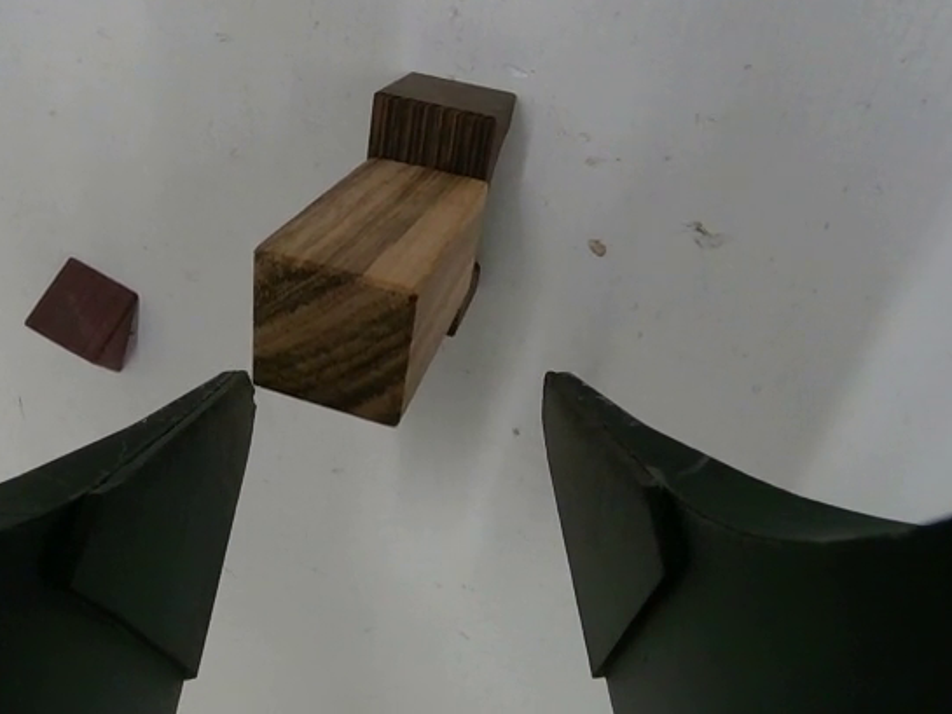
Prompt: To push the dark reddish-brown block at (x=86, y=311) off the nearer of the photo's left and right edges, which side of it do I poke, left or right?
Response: right

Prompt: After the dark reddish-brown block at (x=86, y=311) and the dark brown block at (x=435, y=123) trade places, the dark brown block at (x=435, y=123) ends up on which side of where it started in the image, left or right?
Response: left

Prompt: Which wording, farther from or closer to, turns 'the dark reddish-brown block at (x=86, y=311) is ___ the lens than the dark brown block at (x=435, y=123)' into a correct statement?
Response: farther from

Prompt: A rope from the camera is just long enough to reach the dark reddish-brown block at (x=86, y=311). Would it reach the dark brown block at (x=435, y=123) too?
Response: yes

